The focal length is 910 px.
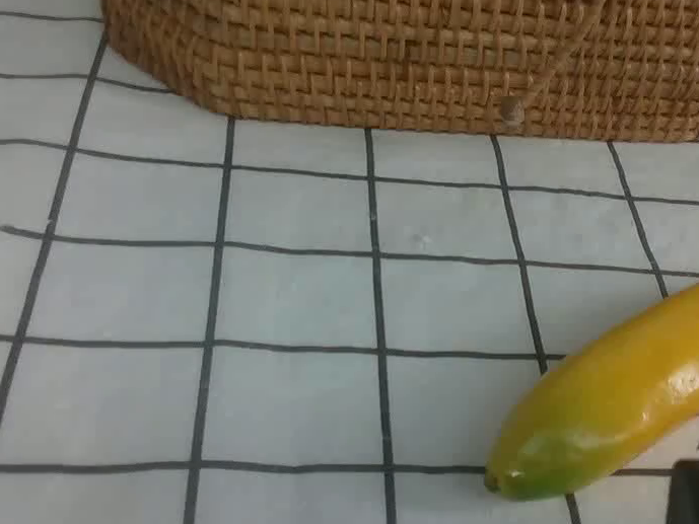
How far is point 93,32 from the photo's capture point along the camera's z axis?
365mm

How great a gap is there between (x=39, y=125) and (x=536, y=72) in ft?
0.562

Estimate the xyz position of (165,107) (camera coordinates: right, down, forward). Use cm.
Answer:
(-6.4, -5.5, 33.9)

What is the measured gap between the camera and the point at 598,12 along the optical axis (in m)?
0.305

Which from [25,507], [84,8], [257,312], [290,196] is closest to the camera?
[25,507]

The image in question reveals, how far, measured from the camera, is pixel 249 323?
27.1 cm

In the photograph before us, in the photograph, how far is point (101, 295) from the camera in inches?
10.76

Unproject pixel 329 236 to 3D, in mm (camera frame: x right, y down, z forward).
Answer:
(-6, -8, 301)

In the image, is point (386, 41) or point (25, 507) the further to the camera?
point (386, 41)

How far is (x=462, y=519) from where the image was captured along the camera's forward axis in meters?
0.231

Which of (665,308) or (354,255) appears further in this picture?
(354,255)

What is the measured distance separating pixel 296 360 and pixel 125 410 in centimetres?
4.7

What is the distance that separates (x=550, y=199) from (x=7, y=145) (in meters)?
0.183

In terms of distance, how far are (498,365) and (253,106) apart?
13.3 cm

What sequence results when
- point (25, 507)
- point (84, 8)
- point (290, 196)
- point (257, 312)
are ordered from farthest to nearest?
1. point (84, 8)
2. point (290, 196)
3. point (257, 312)
4. point (25, 507)

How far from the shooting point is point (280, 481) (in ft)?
0.770

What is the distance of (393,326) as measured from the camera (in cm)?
27.5

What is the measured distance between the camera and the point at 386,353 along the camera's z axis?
0.268m

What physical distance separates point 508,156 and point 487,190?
0.075ft

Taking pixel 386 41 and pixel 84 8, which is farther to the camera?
pixel 84 8

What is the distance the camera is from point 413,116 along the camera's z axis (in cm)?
33.9

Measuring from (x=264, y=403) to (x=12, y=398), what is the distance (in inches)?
2.47

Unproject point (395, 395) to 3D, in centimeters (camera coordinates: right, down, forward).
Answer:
(1.3, 3.8, 25.7)
